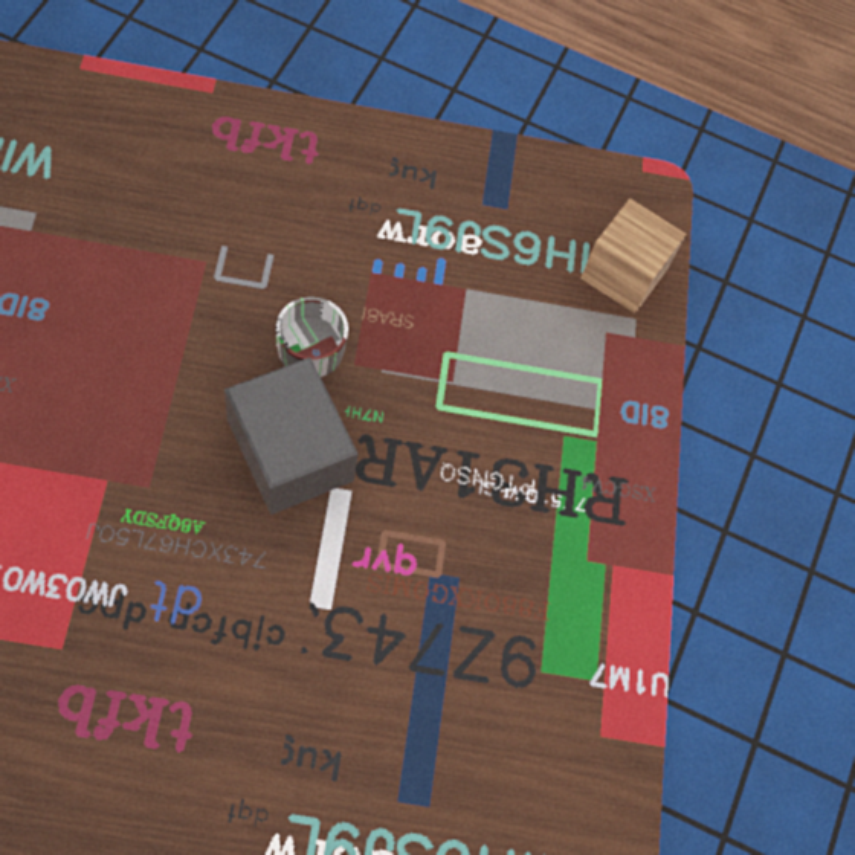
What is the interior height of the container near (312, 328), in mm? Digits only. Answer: 15
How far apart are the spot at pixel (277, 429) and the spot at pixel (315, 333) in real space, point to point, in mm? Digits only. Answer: 71
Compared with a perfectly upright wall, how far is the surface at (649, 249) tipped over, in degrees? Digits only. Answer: 90
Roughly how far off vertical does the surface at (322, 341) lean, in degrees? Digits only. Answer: 90
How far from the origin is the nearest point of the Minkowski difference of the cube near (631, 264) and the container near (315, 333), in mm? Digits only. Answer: 125
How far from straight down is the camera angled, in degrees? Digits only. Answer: 26
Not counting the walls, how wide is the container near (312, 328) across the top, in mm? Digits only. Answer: 30
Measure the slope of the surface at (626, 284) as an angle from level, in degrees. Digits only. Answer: 90
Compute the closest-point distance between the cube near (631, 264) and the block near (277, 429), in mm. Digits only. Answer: 150
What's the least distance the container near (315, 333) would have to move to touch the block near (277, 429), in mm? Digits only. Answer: 5
